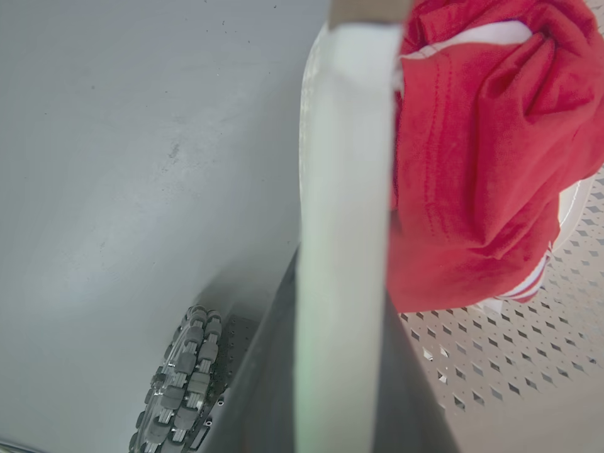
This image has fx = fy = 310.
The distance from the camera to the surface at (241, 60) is 39.5cm.
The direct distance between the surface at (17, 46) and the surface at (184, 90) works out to 19.2cm.
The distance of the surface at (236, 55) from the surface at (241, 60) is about 0.8cm.
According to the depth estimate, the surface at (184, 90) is 39.4cm from the camera.
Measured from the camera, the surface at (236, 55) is 39.3cm away.
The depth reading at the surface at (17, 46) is 37.1cm.
